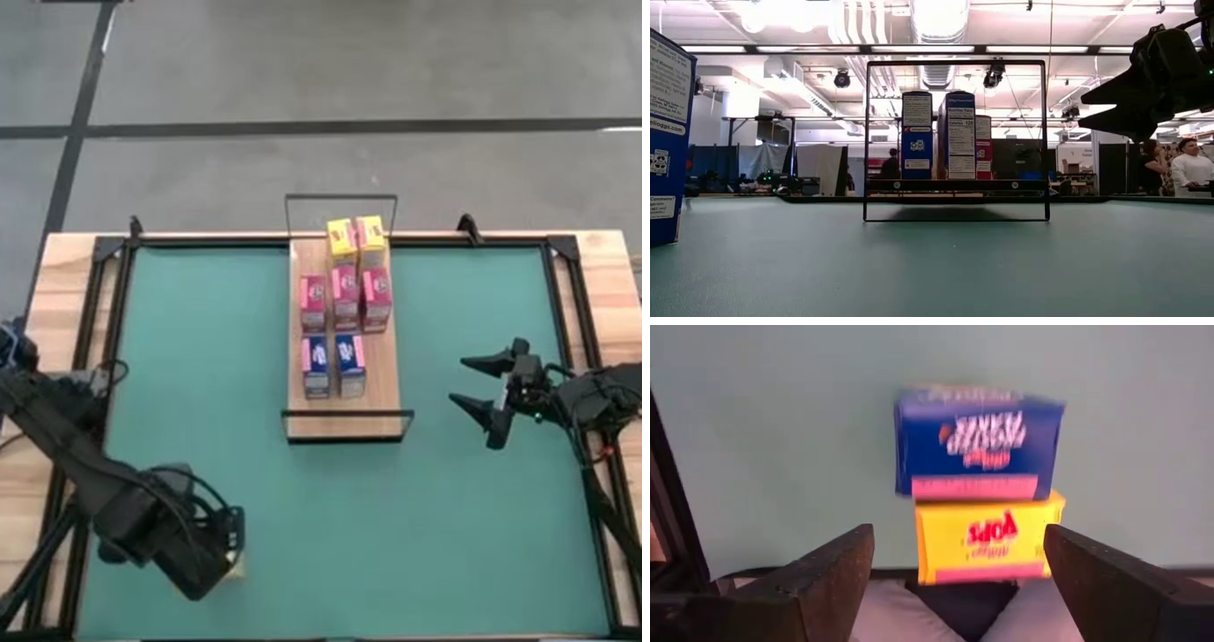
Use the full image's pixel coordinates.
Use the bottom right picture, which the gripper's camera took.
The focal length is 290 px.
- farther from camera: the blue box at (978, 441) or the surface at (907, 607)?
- The surface at (907, 607).
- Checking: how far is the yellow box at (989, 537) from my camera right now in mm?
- 143 mm.
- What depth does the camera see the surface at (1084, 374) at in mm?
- 238 mm.
